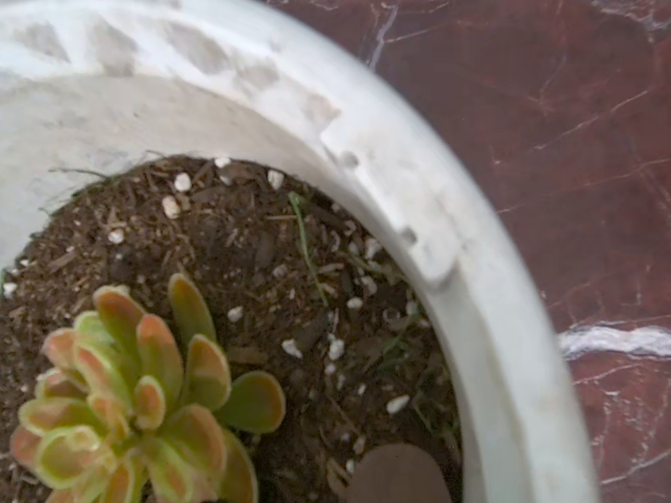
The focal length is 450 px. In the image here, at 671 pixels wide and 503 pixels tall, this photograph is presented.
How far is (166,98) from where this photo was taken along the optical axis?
92 millimetres

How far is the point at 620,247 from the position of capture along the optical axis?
18.2cm

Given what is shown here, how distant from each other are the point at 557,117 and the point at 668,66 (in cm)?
4.9

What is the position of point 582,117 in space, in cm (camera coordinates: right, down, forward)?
(10.7, -5.4, 19.2)

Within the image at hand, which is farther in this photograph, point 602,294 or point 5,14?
point 602,294

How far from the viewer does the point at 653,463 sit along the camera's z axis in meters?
0.169

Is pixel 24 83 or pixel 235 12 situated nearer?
pixel 235 12

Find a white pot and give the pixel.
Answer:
[510, 357]

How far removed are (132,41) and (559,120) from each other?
175 millimetres

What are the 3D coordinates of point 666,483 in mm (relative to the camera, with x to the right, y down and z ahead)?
(129, 84, 167)

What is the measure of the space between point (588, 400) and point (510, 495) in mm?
145

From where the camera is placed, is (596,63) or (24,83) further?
(596,63)

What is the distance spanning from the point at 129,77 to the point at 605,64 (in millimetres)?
193

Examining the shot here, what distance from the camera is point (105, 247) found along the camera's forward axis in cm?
12.6

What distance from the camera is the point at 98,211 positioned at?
0.128m

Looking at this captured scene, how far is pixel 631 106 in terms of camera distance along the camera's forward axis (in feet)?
0.616

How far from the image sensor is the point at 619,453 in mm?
172

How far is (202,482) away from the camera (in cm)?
9.9
